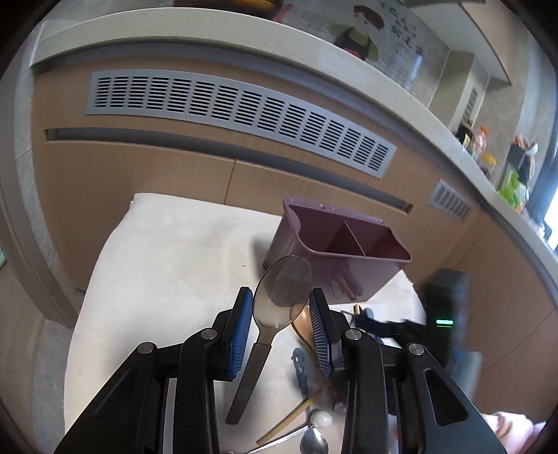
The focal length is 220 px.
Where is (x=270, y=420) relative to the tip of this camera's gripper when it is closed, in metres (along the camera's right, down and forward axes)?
(-0.009, 0.142, 0.018)

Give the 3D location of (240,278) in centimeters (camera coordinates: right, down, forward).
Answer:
(-5.2, 5.6, 27.7)

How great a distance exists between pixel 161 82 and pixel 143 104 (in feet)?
0.152

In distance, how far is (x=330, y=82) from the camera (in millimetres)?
271

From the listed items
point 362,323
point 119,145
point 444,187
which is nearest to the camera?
point 362,323

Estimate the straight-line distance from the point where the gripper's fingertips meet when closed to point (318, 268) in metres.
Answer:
0.098

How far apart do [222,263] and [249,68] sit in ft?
0.956

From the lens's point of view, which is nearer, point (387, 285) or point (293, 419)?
point (293, 419)

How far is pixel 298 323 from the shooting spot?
0.799ft

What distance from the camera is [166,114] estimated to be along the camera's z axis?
0.264 m

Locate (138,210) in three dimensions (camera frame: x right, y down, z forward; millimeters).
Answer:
(-234, -43, 298)

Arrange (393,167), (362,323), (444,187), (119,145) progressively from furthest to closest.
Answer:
(444,187) → (393,167) → (119,145) → (362,323)

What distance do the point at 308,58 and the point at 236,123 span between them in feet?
0.500

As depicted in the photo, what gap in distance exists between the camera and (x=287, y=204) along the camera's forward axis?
248 millimetres

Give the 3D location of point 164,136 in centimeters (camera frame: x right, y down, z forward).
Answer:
(-19.3, -16.6, 29.4)

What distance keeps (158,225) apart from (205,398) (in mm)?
300

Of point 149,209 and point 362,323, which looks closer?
point 362,323

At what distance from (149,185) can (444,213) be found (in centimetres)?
77.2

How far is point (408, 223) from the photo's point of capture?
512mm

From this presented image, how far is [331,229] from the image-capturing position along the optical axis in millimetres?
290

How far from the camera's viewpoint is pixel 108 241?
0.778ft

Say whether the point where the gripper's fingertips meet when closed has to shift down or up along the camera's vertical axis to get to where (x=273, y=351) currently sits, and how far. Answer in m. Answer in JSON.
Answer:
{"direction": "down", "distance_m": 0.093}

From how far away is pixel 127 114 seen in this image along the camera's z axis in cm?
24.3

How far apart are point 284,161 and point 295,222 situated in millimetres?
184

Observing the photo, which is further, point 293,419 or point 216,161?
point 216,161

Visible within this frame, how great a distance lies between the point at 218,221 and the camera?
1.144 ft

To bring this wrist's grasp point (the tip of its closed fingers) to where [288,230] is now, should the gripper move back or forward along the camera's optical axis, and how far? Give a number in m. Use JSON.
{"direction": "forward", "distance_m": 0.102}
